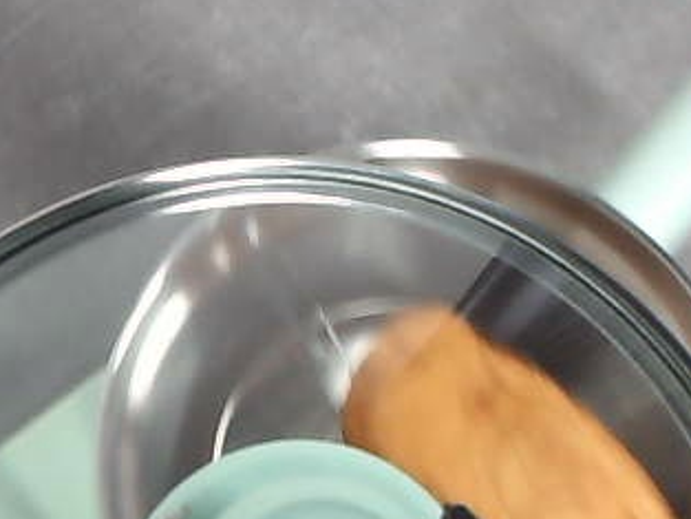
* **extra depth of the surface at (40, 456) over the potato at (515, 467) (centimetres):** 12.8
* **the surface at (67, 469) camera distance (centimetres):** 30.2
* **the surface at (402, 416) range from camera (centimetres):** 18.5
* **measured depth of the surface at (670, 277) (centimetres):** 23.7
* **the surface at (493, 29) depth estimate (centimetres):** 45.4
* **the surface at (612, 403) camera distance (centimetres):** 16.8
